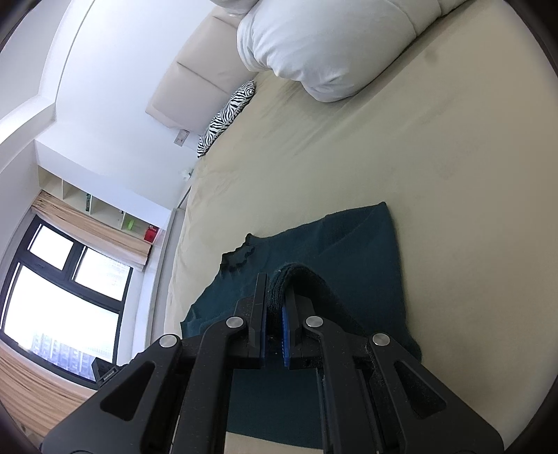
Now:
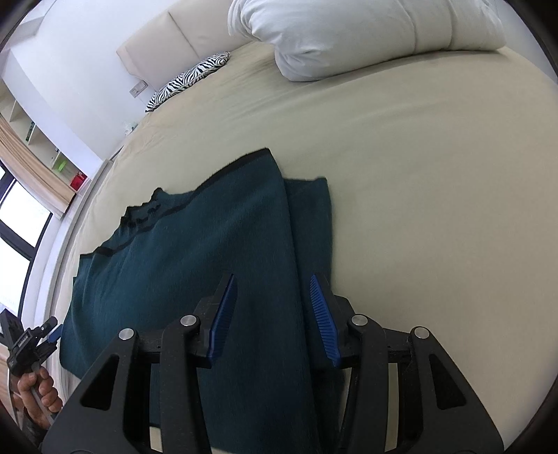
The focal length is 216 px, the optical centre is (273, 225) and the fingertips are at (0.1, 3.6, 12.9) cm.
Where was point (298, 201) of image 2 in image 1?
[368, 226]
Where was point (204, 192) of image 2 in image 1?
[293, 232]
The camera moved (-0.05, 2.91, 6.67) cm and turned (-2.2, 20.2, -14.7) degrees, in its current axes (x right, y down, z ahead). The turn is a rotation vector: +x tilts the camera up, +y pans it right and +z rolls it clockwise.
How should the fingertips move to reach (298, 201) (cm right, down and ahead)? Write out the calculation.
Same point in image 1: (368, 226)
Lens distortion: small
With the camera's turn undone = (368, 226) rotated by (2.2, -20.2, 14.7) degrees = (285, 231)
Parallax in y = 231 - 201 = 30 px
Pixels from centre = 231 - 225 = 6 px
Depth = (focal length * move down - pixels from centre * move ahead) / parallax = (216 * 2.91 - 6 * 6.67) / 30 = (628.56 - 40.02) / 30 = 588.54 / 30 = 19.6 cm
Right of the camera = (x - centre x) * depth / focal length = (298 - 273) * 19.6 / 216 = 2.3 cm
Down from the camera = (y - centre y) * depth / focal length = (201 - 225) * 19.6 / 216 = -2.2 cm
From the fingertips = (right, down, depth) - fingertips = (2.3, -2.2, 19.6) - (0.1, 3.6, 12.9) = (2.2, -5.8, 6.7) cm
If I closed now, would that point be between the fingertips? no
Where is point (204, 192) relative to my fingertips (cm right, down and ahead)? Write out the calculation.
Same point in image 1: (293, 232)
Lens distortion: small
With the camera's turn undone = (293, 232) rotated by (2.2, -20.2, 14.7) degrees = (215, 219)
Parallax in y = 219 - 192 = 27 px
Pixels from centre = 219 - 225 = -6 px
Depth = (focal length * move down - pixels from centre * move ahead) / parallax = (216 * 2.91 - (-6) * 6.67) / 27 = (628.56 - (-40.02)) / 27 = 668.58 / 27 = 24.8 cm
Right of the camera ≈ -8.3 cm
Down from the camera ≈ -3.9 cm
From the fingertips = (right, down, depth) - fingertips = (-8.3, -3.9, 24.8) - (0.1, 3.6, 12.9) = (-8.4, -7.5, 11.9) cm
If I closed now, would that point be between the fingertips? no
